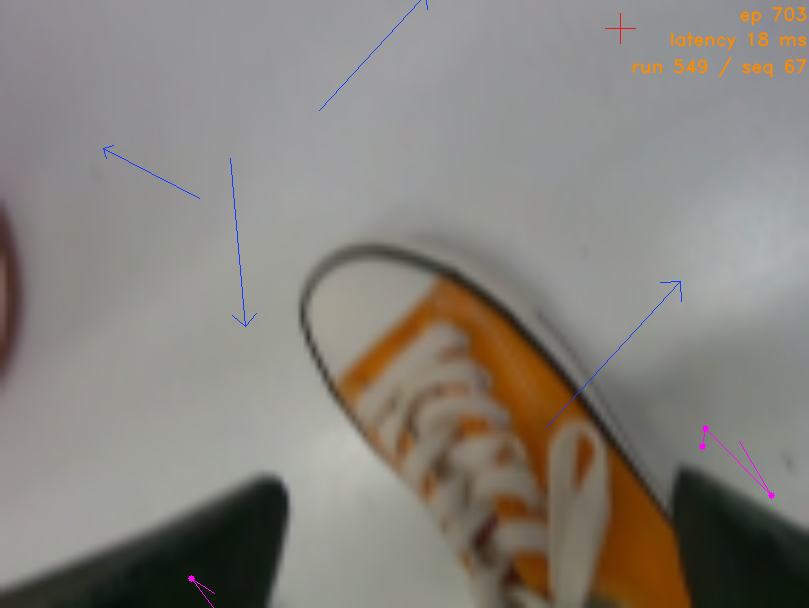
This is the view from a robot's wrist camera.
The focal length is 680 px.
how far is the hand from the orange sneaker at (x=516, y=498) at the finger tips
approximately 0.086 m
